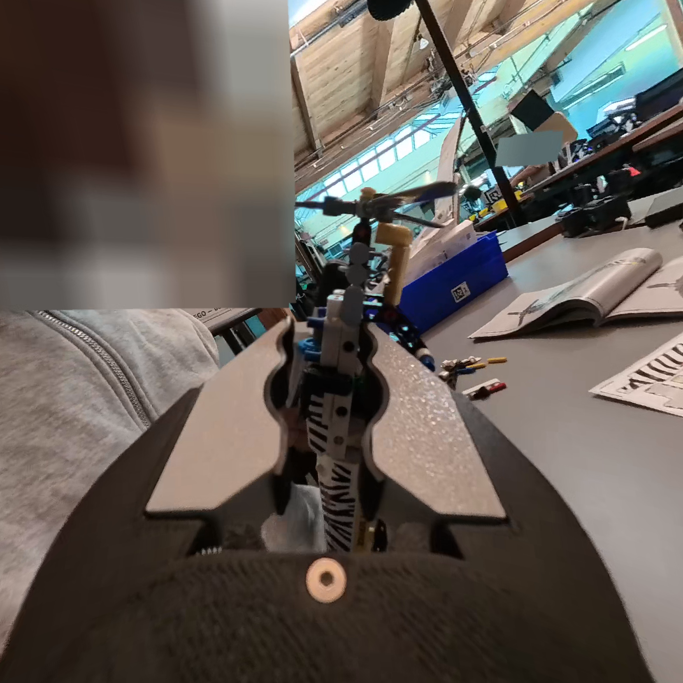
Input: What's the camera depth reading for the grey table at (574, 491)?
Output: 189 millimeters.
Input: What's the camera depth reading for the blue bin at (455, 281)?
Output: 701 millimeters.
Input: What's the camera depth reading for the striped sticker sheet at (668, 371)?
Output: 238 millimeters.
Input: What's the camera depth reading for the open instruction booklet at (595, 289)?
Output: 355 millimeters.
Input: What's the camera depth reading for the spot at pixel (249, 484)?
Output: 66 millimeters.
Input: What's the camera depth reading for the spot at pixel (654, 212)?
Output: 536 millimeters.
